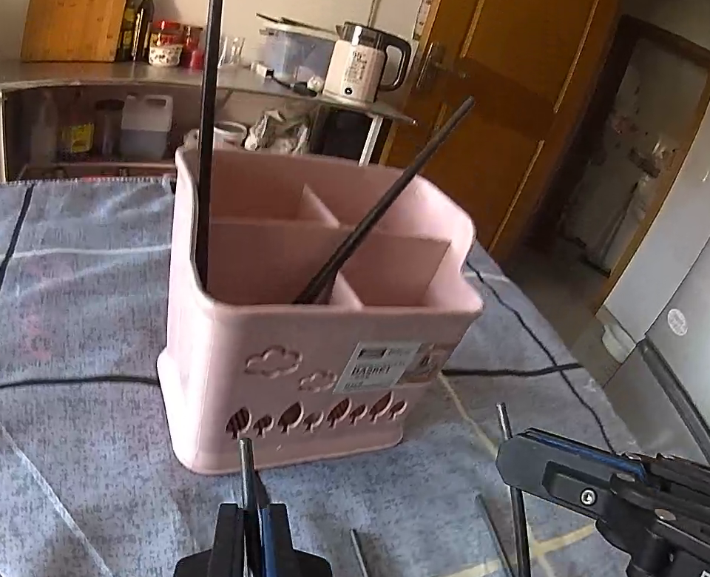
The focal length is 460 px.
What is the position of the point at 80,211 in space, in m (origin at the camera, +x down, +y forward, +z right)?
(-0.088, 0.377, -0.253)

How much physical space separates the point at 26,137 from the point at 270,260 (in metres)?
1.36

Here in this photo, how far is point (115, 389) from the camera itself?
23.0 cm

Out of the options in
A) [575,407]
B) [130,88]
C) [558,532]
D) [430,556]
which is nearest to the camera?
[430,556]

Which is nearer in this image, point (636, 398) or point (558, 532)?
point (558, 532)

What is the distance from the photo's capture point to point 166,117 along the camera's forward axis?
4.210 ft

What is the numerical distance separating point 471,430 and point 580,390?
177mm

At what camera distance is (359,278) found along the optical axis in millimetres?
237

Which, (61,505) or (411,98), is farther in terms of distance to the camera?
(411,98)

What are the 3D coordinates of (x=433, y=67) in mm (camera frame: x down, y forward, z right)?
(-705, 1310, 274)

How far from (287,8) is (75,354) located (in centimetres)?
150.5

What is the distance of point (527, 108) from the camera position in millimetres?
1530

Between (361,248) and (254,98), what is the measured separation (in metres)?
1.45

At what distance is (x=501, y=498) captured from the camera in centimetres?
26.6

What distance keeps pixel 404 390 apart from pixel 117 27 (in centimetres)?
140.8

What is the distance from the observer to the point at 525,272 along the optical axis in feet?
8.89

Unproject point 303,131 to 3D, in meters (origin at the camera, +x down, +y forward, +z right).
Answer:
(-0.547, 1.504, -0.151)

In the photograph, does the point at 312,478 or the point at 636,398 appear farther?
the point at 636,398

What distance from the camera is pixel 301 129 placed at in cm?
150.0

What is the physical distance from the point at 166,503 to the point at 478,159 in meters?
1.63

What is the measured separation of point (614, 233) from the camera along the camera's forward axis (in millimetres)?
3592

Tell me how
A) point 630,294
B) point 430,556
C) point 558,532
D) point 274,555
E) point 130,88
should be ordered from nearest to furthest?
1. point 274,555
2. point 430,556
3. point 558,532
4. point 130,88
5. point 630,294

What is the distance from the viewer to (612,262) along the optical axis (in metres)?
3.61
